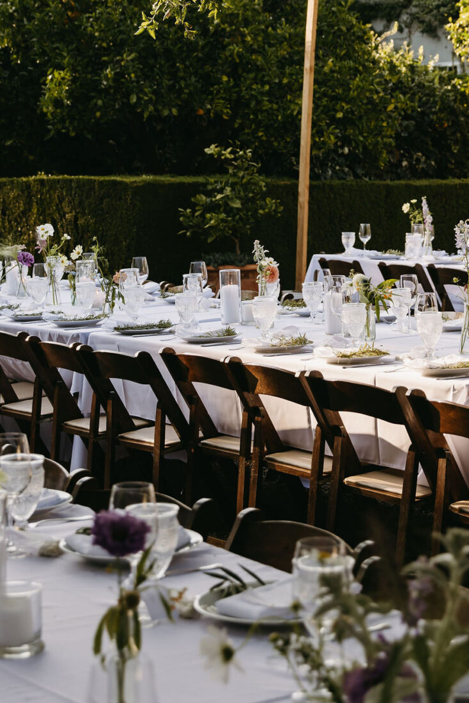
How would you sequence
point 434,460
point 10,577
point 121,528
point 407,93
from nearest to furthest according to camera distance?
point 121,528, point 10,577, point 434,460, point 407,93

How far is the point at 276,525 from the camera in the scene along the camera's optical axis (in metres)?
3.72

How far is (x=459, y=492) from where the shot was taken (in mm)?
5624

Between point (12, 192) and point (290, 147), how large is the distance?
303 cm

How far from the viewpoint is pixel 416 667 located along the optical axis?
68.6 inches

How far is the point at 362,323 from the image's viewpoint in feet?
21.9

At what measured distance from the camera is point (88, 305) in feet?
26.9

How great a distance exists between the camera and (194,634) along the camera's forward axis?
289 centimetres

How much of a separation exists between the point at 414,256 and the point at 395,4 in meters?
11.0

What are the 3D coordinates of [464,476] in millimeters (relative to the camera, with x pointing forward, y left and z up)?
(5807, -918, -499)

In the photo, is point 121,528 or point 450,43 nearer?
point 121,528

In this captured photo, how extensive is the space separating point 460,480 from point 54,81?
10276 millimetres

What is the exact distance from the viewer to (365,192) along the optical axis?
50.1 ft

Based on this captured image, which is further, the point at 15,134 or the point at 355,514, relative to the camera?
the point at 15,134

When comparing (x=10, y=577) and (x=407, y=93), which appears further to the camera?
(x=407, y=93)

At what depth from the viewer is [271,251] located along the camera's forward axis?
47.4ft

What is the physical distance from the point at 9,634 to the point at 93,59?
13.0 meters

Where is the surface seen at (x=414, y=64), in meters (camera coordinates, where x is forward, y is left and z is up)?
(18.68, -2.33, 3.73)

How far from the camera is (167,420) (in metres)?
6.98

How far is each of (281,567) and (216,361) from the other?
254 centimetres

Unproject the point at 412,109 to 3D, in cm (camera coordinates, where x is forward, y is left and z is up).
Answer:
(1787, -220, 300)

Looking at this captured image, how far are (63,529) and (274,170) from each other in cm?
1279

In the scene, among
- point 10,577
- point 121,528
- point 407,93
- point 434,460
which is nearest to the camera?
point 121,528
